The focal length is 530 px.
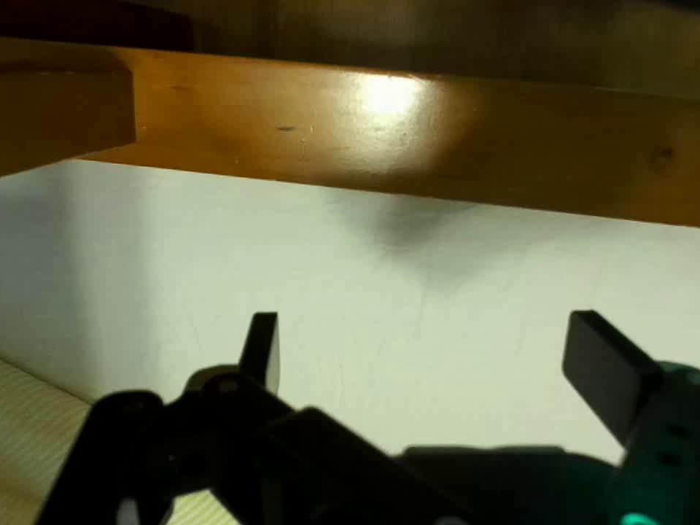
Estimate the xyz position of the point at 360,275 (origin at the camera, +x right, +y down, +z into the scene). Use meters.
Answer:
(0.008, 0.011, 0.437)

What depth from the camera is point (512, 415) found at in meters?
0.46

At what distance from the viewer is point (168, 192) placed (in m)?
0.44

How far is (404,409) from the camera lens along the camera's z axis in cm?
47.1

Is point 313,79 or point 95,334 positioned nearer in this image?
point 313,79

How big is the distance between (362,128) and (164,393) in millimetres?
341

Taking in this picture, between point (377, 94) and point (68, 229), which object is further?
point (68, 229)

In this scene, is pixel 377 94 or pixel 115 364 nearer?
pixel 377 94

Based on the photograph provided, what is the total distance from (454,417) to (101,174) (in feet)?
1.20

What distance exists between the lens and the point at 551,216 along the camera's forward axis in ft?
1.32

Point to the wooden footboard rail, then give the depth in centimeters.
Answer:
[439, 138], 28.6 centimeters

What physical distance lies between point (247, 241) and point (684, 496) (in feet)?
1.28

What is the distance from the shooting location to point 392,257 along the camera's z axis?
42.8cm

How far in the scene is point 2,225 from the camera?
470 mm

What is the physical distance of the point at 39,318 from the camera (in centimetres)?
49.7

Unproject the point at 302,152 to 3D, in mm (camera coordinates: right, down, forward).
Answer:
(-26, -61, 296)

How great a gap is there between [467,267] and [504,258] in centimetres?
2.8

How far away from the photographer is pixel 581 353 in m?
0.15
